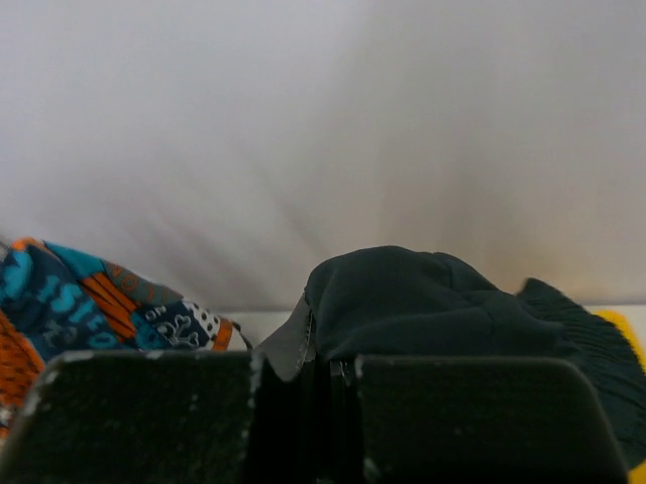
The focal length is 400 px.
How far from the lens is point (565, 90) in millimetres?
339

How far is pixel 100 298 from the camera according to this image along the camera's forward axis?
363mm

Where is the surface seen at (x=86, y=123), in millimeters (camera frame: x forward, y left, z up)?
(474, 302, 134)

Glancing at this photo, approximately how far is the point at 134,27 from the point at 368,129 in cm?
24.4

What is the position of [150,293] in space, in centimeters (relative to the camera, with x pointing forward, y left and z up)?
(41.0, 19.1, -6.6)

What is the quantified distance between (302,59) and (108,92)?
231mm

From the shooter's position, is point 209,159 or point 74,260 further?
point 209,159

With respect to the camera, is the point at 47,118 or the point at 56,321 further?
the point at 47,118

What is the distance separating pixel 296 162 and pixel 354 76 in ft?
0.417

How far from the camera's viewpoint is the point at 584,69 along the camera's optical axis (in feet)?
1.060

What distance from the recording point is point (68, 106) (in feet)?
1.496

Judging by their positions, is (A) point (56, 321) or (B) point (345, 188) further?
(B) point (345, 188)

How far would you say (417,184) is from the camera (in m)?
0.441

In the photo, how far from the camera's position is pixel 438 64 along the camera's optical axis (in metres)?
0.346

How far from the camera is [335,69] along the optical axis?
367 millimetres

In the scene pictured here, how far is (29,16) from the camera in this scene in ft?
1.223

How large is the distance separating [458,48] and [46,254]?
1.325ft
